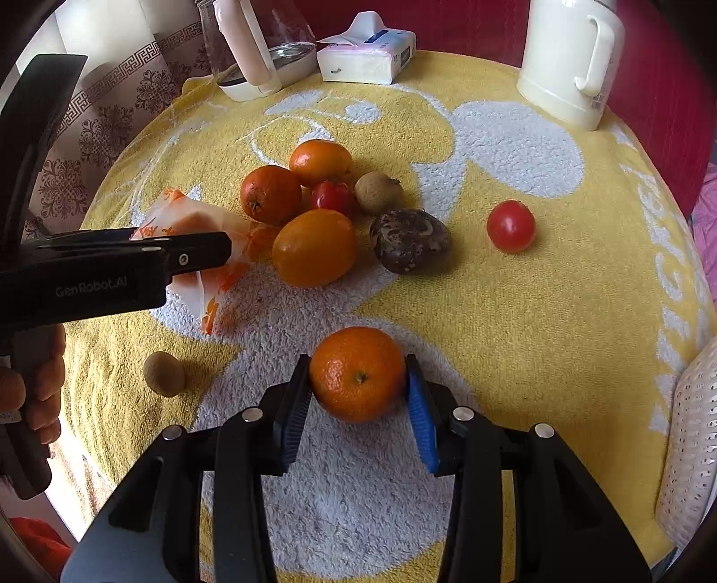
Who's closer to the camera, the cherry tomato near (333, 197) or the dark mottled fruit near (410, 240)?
the dark mottled fruit
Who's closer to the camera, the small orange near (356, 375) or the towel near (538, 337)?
the small orange
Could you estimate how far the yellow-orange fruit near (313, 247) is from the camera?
about 127 millimetres
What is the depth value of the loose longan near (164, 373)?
about 120 millimetres
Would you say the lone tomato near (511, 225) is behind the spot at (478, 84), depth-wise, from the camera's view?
no
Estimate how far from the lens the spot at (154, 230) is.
about 125 millimetres
